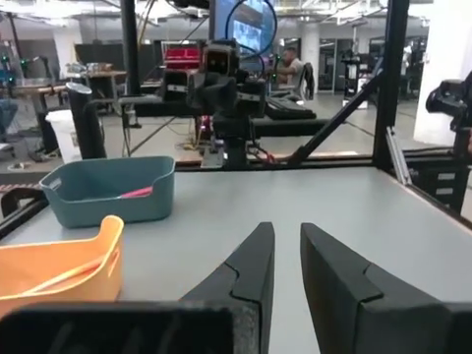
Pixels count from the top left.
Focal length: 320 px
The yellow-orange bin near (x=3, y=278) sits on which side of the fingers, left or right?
left
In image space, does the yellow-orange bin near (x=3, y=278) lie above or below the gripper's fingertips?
below
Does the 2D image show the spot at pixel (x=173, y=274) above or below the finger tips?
below
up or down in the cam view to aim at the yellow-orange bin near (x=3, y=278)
down
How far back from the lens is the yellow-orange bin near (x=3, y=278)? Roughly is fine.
0.36 metres
